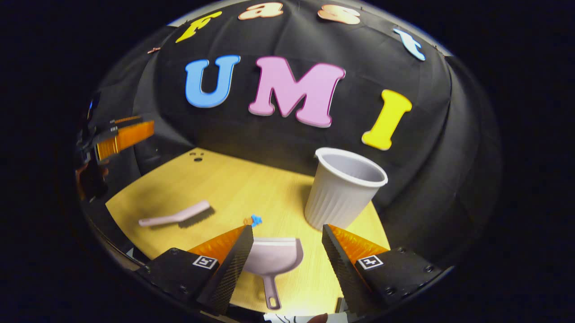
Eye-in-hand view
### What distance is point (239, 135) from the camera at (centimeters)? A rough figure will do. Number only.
75

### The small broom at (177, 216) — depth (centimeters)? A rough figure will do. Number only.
29

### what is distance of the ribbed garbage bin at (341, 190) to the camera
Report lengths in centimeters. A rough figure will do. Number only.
33

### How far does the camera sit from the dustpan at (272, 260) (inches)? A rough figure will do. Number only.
12

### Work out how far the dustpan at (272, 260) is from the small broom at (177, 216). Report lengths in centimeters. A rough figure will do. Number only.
29

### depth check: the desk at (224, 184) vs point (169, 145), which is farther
point (169, 145)

